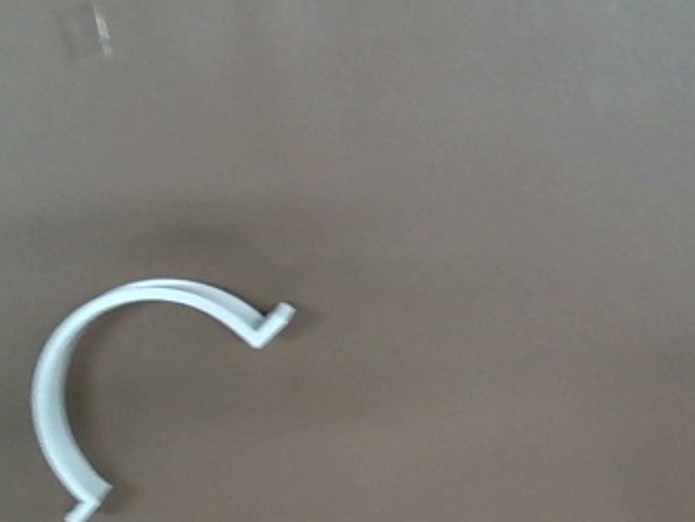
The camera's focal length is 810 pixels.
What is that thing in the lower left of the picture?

It looks like a white, C-shaped clip or bracket with ends that bend outward.

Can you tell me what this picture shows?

A white, C-shaped piece with bent ends sits on a plain brownish-grey surface, with a small shiny mark near the top left corner.

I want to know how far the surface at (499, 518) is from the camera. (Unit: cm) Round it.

51

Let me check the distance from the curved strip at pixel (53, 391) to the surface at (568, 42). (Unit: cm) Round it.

36

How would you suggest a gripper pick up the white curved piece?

Close the gripper across the thin band of the curve and squeeze gently, so it doesn't flex or slip.

